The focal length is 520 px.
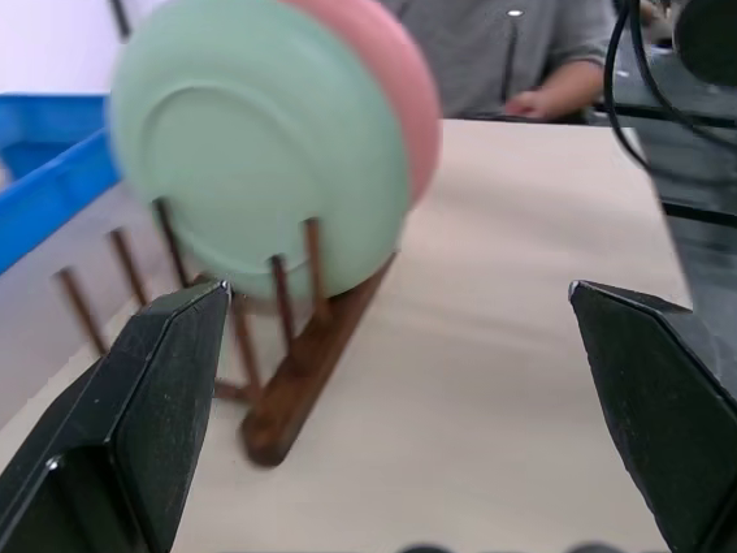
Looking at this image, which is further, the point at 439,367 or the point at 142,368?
the point at 439,367

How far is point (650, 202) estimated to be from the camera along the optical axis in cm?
44.4

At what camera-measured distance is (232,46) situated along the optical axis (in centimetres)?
23.3

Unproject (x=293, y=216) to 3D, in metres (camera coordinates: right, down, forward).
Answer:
(-0.041, -0.032, 0.276)

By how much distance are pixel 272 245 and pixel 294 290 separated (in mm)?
33

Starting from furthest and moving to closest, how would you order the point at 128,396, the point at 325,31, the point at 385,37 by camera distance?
1. the point at 385,37
2. the point at 325,31
3. the point at 128,396

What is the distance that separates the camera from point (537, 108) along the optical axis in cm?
87.2

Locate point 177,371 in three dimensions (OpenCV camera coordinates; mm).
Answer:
(-28, 14, 74)

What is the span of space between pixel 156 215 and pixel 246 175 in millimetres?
68

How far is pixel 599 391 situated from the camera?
90mm

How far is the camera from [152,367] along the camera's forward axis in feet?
0.22

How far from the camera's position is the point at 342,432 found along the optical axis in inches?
10.63

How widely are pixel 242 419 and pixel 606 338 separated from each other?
0.21 meters

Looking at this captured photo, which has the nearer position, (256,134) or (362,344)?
(256,134)

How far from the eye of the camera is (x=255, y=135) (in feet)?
0.83

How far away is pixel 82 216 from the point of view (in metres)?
0.47

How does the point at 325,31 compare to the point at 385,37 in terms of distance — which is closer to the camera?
the point at 325,31

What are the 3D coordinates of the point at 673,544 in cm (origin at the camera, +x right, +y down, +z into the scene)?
(4.3, 3.8, 7.2)

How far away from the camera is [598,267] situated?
0.38 metres

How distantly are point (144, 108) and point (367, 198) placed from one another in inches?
4.99

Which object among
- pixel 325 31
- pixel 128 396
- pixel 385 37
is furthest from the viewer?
pixel 385 37

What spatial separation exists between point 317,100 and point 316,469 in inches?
7.00

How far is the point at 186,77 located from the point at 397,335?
19.0 centimetres
